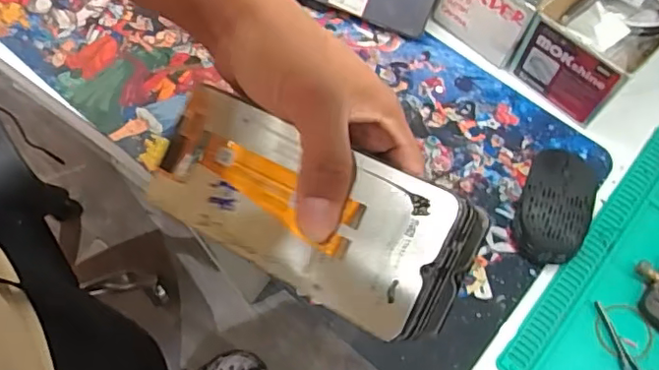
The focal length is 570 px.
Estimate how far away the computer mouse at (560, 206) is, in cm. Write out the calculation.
Opposite edges: (574, 153), (533, 264)
True size ~ 10.7 cm
Size in pixels = sqrt((574 - 533)**2 + (264 - 153)**2) = 118 px
Depth = focal length * true size / size in pixels = 570 * 10.7 / 118 = 51.7 cm
